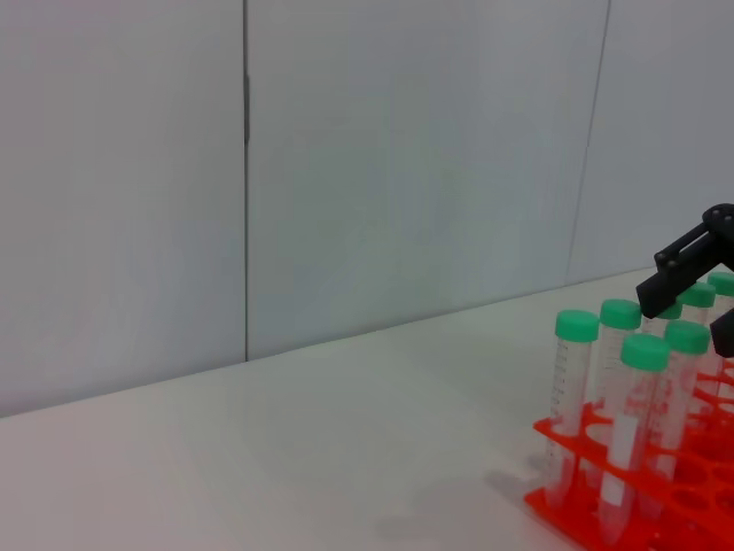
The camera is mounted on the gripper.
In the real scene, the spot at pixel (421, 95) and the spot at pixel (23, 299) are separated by 33.9 cm, point to point.
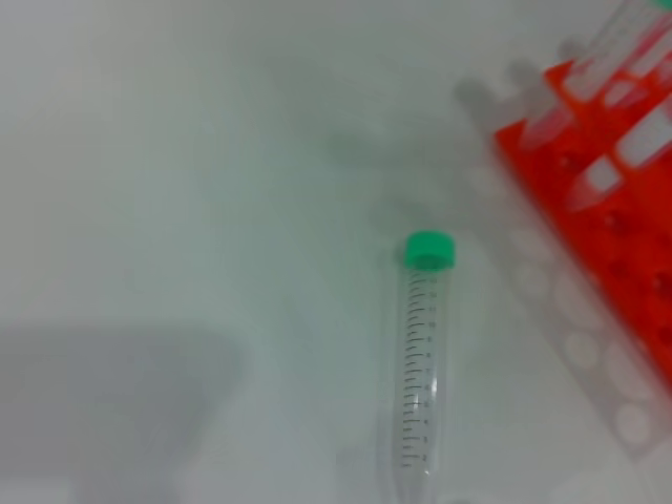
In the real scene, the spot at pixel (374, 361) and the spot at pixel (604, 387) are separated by 10.4 cm, point to point.
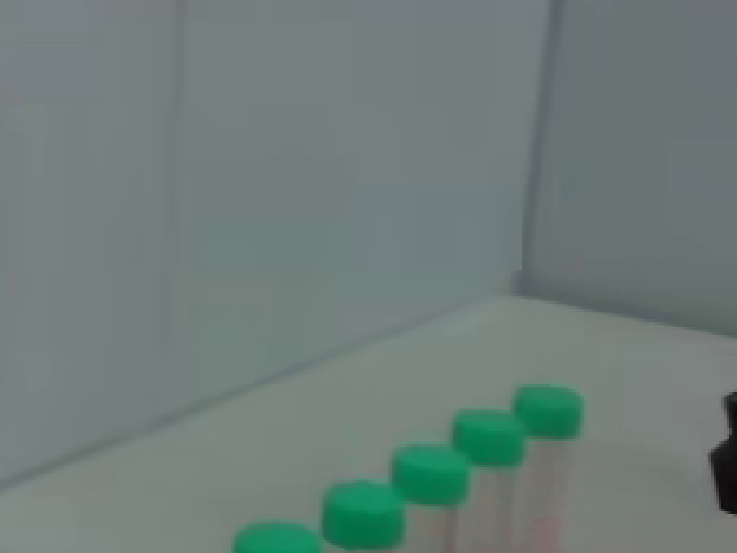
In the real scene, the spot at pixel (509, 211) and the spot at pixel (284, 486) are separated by 38.1 cm, point to point.
